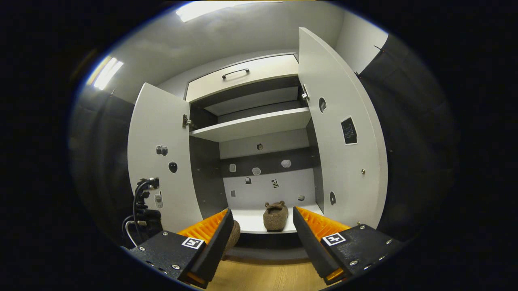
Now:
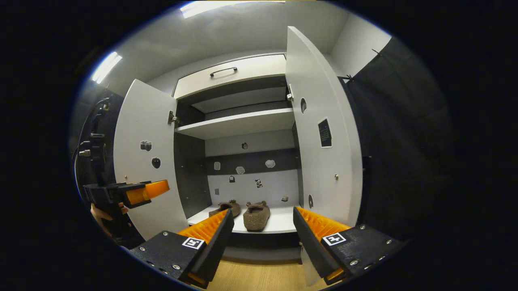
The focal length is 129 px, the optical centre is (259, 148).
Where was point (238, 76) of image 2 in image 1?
[251, 77]
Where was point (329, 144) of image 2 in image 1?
[354, 140]
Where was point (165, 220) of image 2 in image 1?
[182, 223]
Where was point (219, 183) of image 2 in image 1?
[235, 185]
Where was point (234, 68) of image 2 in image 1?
[246, 70]
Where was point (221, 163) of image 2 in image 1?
[237, 164]
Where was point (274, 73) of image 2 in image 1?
[287, 73]
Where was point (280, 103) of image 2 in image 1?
[293, 103]
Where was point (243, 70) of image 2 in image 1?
[255, 72]
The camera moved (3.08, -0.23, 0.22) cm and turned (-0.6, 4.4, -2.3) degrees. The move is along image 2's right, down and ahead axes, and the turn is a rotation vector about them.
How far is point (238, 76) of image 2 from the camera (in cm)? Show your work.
Same point in image 1: (251, 77)
Lens distortion: too large to triangulate
Estimated depth ≈ 45.2 cm
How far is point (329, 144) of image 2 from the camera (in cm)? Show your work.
Same point in image 1: (354, 140)
Lens distortion: too large to triangulate
Estimated depth ≈ 16.9 cm
